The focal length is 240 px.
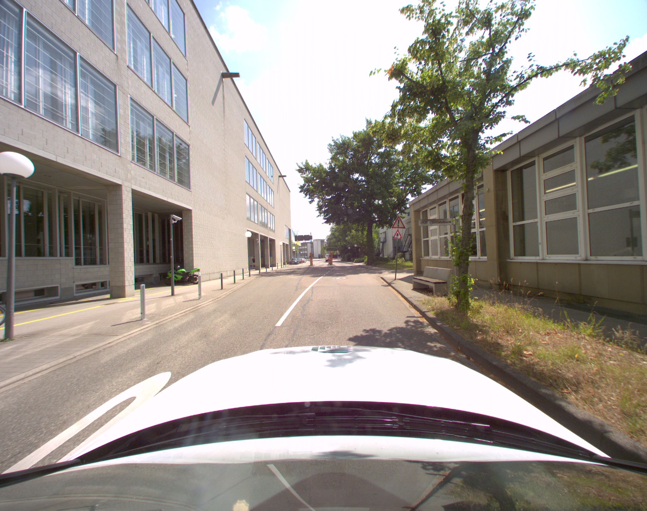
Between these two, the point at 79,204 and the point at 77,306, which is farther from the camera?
the point at 79,204

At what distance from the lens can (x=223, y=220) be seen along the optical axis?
67.1ft

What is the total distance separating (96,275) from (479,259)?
17.5m

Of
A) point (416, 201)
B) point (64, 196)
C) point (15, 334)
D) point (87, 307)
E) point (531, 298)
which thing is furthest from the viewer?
point (416, 201)

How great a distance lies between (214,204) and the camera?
18959mm

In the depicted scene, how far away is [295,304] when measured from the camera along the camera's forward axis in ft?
25.1

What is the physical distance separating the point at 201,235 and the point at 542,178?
17.9 m

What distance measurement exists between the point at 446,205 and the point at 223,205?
17594 mm

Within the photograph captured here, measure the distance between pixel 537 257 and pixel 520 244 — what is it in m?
1.06

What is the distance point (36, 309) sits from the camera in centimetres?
838

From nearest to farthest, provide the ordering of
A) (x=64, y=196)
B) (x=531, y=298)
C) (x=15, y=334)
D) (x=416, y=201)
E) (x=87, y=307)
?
(x=15, y=334) < (x=531, y=298) < (x=87, y=307) < (x=64, y=196) < (x=416, y=201)

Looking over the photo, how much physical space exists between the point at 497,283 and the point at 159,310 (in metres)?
11.3

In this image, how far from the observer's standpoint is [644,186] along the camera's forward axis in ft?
16.3

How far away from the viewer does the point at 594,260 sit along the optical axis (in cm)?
590

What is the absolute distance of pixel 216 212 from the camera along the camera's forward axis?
19.3 meters

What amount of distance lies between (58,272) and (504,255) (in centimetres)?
1745

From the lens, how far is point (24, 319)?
22.3ft

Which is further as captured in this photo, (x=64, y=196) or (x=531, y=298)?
(x=64, y=196)

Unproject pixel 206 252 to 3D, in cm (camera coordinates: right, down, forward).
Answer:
(-870, -9, 1726)

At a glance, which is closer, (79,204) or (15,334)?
(15,334)

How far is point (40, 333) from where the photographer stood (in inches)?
213

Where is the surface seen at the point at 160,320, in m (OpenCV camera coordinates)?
(-4.43, 1.74, 6.42)

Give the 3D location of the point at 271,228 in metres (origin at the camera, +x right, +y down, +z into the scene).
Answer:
(-9.23, -4.06, 39.36)
